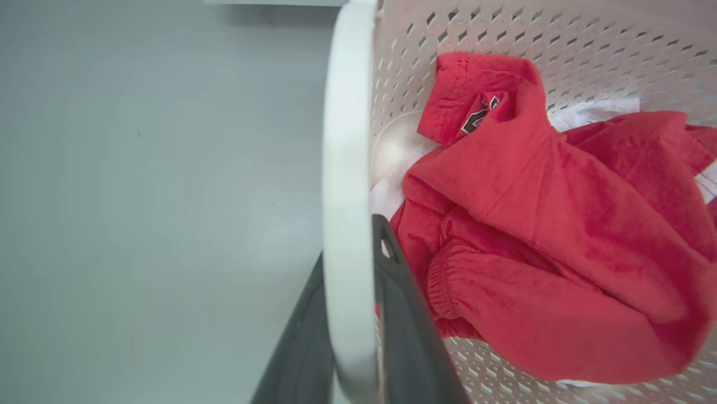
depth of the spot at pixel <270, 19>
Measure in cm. ~21cm
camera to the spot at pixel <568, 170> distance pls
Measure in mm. ~143mm
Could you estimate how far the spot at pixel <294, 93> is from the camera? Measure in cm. ~21cm
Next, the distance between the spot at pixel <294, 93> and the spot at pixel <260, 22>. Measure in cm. ~6cm
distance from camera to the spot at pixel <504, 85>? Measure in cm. ~16cm
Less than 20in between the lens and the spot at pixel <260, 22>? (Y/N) Y
